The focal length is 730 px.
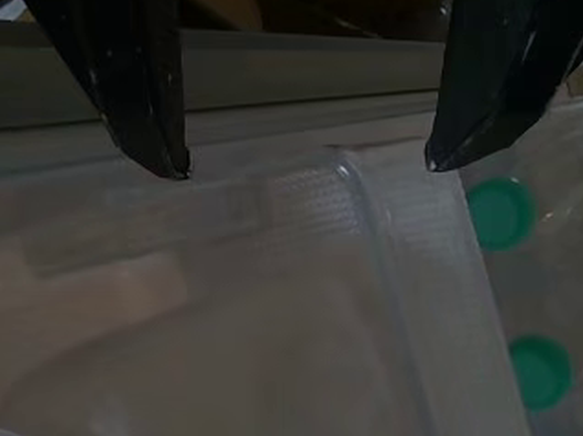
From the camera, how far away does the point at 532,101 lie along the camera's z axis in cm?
9.0

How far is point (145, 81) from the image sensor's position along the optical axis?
0.085 meters

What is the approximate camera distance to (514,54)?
0.270 feet

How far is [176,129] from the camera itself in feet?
0.321

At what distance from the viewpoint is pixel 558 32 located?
0.258ft
